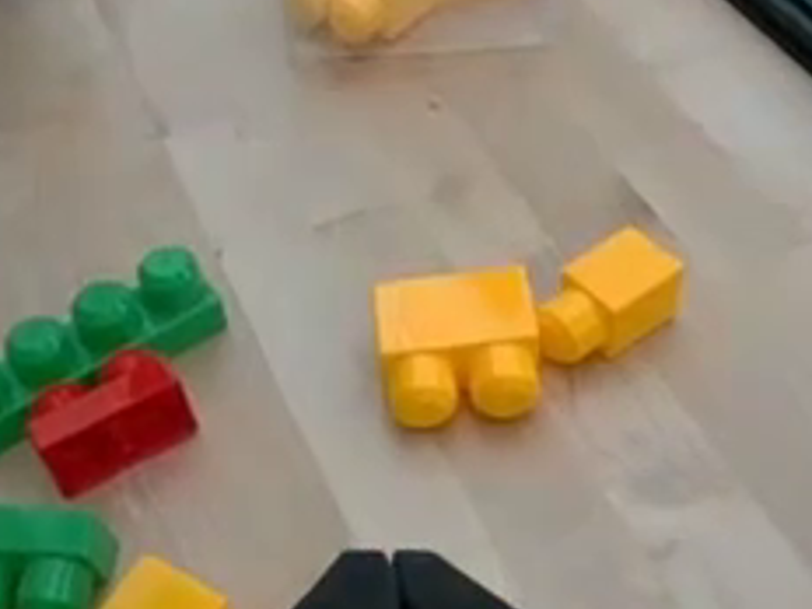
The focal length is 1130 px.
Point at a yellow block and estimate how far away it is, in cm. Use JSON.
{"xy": [614, 302], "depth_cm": 44.4}
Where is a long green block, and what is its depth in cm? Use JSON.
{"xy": [162, 313], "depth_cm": 48.7}
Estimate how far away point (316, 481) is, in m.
0.45
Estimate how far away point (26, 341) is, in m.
0.47
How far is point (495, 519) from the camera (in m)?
0.43
